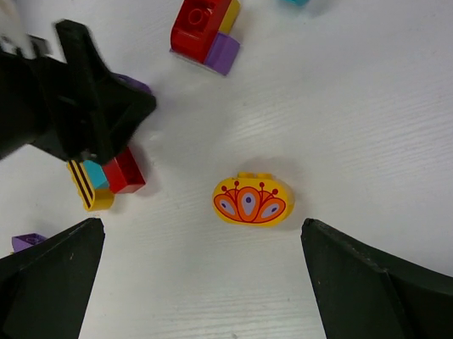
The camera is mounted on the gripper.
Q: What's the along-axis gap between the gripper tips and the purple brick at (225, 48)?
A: 19.2 cm more.
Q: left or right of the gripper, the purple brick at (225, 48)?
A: Looks like right.
